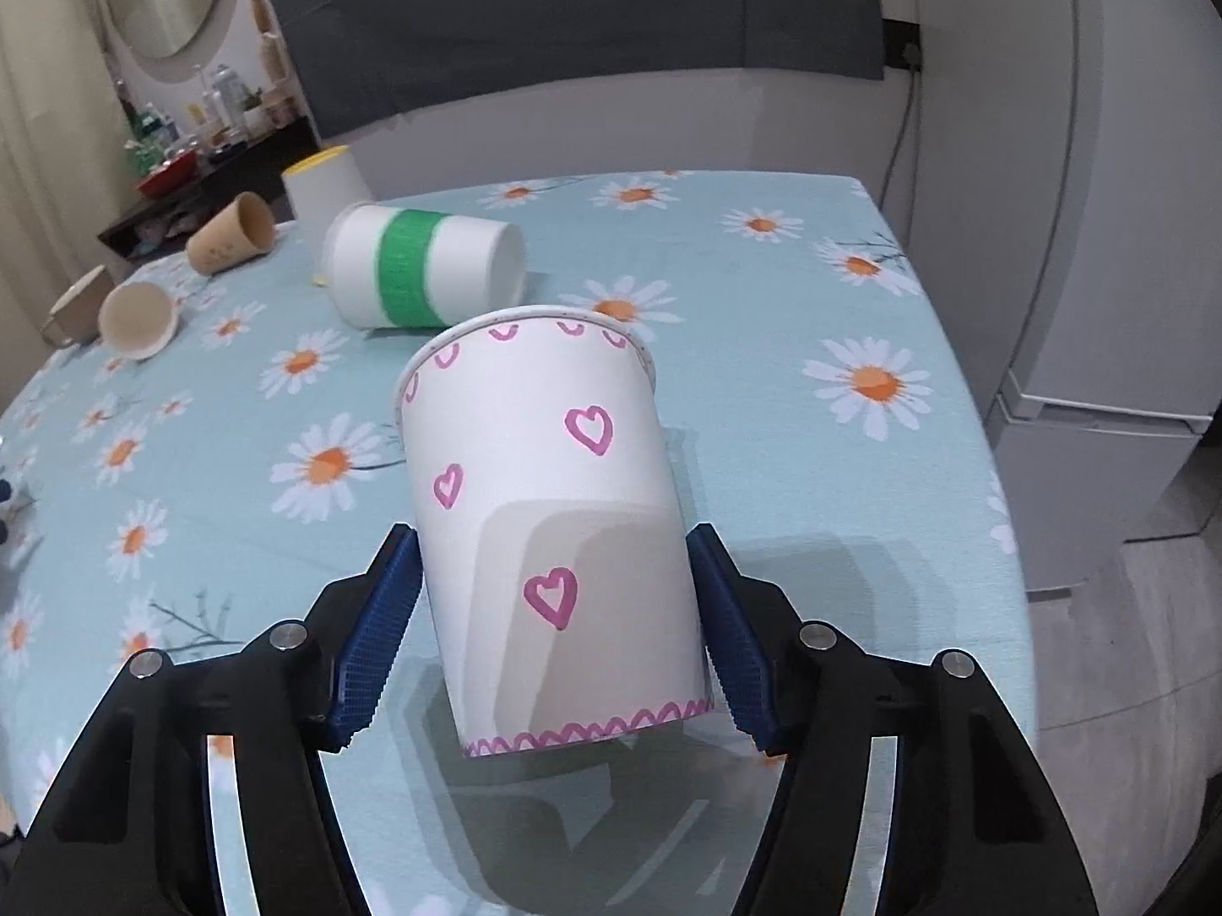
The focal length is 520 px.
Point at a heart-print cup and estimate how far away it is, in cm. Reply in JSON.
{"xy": [558, 579], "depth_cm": 8.6}
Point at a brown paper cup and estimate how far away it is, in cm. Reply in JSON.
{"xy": [240, 232], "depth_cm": 42.6}
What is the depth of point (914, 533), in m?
0.141
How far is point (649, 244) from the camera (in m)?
0.307
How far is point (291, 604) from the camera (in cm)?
17.2
